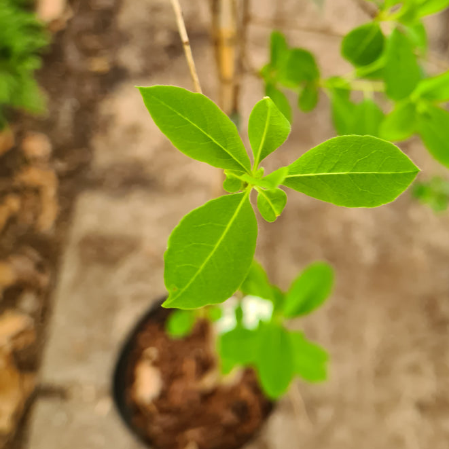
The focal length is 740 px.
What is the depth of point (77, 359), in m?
0.816
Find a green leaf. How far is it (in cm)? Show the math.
Position in the image: (352, 171)
Opposite edges: (289, 172), (417, 171)
Apparent span = sqrt((417 - 289)^2 + (172 - 171)^2) = 128 px
Real span ≈ 5.2 cm
Distance = focal length * real span / apparent span = 740 * 5.2 / 128 = 30.1 cm
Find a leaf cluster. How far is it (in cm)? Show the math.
Position in the image: (231, 215)
Opposite edges: (169, 238), (388, 143)
Apparent span = sqrt((388 - 169)^2 + (238 - 143)^2) = 239 px
Real span ≈ 9.7 cm
Distance = focal length * real span / apparent span = 740 * 9.7 / 239 = 30.0 cm
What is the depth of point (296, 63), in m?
0.447
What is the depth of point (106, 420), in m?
0.784
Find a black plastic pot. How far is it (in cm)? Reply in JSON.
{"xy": [127, 409], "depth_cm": 73.4}
